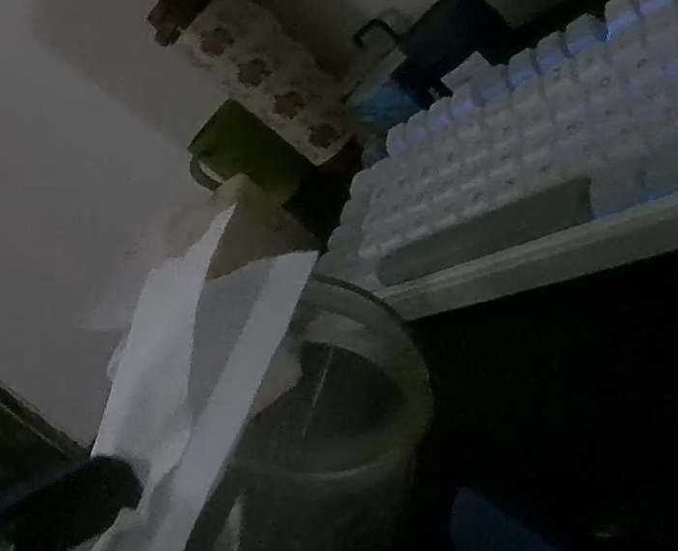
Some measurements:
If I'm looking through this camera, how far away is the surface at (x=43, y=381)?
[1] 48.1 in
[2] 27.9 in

[1] 48.1 in

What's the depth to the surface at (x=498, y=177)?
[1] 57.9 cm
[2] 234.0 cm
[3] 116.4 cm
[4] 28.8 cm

[4] 28.8 cm

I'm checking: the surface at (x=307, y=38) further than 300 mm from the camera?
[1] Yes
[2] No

[1] Yes

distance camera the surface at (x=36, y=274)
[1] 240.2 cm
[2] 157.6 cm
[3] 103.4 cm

[3] 103.4 cm

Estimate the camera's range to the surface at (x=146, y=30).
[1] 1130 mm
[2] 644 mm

[2] 644 mm

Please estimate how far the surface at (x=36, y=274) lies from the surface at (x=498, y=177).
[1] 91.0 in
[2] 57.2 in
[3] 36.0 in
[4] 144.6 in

[3] 36.0 in

